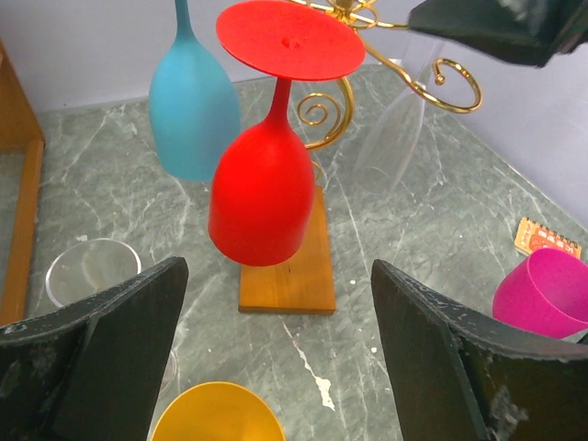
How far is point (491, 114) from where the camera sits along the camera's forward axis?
0.800 metres

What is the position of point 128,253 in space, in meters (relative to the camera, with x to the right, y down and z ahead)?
(-0.109, 0.020, 0.237)

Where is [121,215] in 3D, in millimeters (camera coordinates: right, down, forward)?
(-238, -10, 497)

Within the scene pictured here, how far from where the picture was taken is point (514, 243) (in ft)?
1.953

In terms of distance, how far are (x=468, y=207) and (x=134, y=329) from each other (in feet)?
2.125

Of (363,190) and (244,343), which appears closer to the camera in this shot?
(244,343)

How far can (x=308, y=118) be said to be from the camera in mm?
716

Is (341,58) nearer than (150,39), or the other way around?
(341,58)

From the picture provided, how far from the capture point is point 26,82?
569 millimetres

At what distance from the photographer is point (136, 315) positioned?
101mm

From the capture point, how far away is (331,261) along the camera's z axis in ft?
1.599

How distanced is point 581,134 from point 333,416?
2.248 ft

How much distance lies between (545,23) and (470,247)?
0.433 meters

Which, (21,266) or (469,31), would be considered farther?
(21,266)

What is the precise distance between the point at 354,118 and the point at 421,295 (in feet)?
2.252

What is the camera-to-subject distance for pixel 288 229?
26.0 centimetres

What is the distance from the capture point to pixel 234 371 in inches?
15.70
